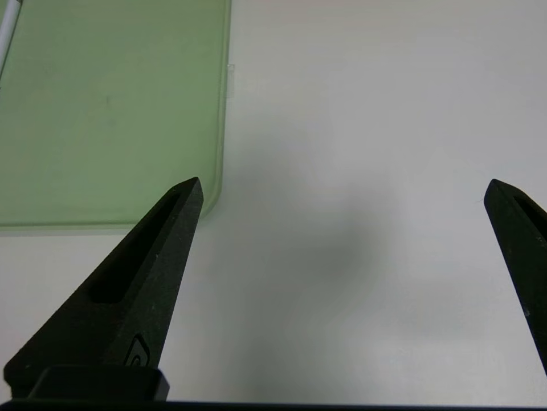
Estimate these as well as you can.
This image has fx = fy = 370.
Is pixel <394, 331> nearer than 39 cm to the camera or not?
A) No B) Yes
B

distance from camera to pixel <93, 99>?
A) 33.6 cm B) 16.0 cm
A

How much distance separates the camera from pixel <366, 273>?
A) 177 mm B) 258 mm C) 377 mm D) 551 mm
B

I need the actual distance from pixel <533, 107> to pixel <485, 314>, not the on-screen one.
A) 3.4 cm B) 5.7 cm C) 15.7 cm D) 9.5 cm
C

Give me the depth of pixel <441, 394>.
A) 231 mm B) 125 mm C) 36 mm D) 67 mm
A

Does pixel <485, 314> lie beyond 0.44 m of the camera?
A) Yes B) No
B

